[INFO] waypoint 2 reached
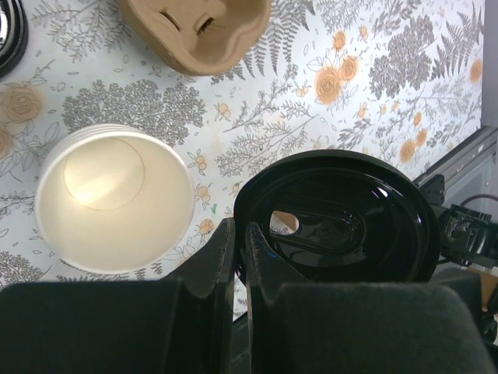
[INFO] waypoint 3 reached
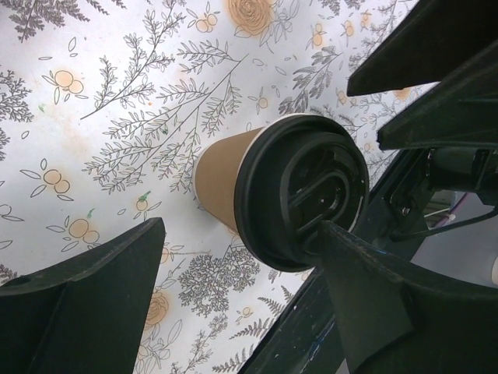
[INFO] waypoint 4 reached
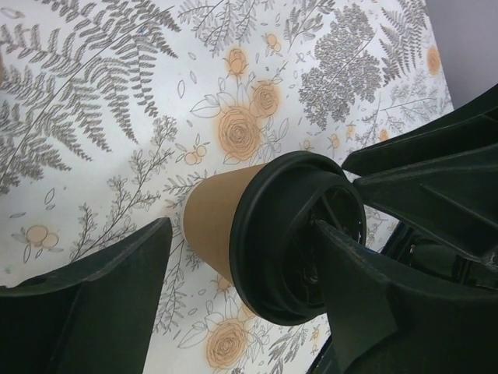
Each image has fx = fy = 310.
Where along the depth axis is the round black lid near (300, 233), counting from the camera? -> 13.7 cm.
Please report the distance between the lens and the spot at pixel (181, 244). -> 22.2 cm.
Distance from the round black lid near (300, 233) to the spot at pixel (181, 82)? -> 14.2 cm.
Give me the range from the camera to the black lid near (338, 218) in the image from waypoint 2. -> 13.5 cm.
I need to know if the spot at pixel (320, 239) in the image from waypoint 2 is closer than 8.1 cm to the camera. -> No.
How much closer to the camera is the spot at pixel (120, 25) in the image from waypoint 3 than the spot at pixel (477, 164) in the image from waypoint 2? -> 45.6 cm.
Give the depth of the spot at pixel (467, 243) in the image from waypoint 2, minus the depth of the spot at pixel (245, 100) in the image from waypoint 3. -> 19.3 cm.
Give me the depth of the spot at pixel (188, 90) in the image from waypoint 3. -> 22.9 cm.
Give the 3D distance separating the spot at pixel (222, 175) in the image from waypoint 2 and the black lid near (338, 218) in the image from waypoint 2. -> 23.0 cm.
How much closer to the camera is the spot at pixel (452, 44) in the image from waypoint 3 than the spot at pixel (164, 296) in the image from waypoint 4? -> 5.9 cm.
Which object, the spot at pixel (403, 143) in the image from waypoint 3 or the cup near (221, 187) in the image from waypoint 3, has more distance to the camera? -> The cup near (221, 187) in the image from waypoint 3.
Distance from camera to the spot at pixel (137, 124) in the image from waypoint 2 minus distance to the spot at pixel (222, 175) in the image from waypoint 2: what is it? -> -6.1 cm.
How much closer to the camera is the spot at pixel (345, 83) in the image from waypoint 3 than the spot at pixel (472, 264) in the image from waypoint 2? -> 16.0 cm.
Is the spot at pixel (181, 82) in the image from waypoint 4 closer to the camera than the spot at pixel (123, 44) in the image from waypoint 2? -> Yes.
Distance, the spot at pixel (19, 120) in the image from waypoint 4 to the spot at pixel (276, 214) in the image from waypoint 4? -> 14.7 cm.
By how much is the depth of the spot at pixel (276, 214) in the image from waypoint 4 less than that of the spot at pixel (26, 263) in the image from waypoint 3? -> 5.4 cm.
